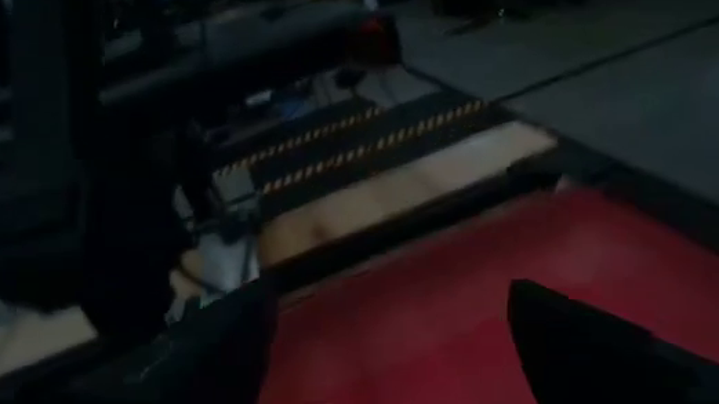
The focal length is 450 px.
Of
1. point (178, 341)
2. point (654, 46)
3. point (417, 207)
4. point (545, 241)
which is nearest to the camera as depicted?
point (178, 341)

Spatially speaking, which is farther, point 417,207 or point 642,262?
point 417,207

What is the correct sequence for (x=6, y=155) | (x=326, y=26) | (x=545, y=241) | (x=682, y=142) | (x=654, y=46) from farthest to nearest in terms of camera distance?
(x=654, y=46) > (x=682, y=142) > (x=326, y=26) > (x=545, y=241) > (x=6, y=155)

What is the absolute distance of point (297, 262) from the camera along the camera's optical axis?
1.236 ft

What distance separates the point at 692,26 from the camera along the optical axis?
2700 mm

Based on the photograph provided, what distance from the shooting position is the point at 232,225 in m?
0.412

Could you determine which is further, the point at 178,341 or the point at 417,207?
the point at 417,207

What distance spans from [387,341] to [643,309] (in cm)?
14.9

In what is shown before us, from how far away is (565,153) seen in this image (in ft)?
1.263

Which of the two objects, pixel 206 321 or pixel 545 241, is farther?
pixel 545 241

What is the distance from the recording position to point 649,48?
2593mm

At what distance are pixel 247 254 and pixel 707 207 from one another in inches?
13.24

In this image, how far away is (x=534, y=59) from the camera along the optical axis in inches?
111.49

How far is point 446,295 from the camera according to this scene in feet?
0.983

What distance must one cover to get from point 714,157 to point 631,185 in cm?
170.2

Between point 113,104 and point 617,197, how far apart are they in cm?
51.1

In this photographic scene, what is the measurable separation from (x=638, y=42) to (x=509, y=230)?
9.711 ft

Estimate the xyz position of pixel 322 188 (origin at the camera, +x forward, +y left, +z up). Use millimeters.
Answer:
(479, 40, 14)

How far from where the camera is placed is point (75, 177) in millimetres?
245

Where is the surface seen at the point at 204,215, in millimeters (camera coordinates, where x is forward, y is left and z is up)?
(427, 148, -13)

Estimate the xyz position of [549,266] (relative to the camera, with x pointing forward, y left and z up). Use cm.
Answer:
(29.8, -12.6, -4.3)

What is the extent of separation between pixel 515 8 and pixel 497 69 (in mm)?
1373

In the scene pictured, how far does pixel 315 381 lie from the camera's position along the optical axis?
0.268 meters
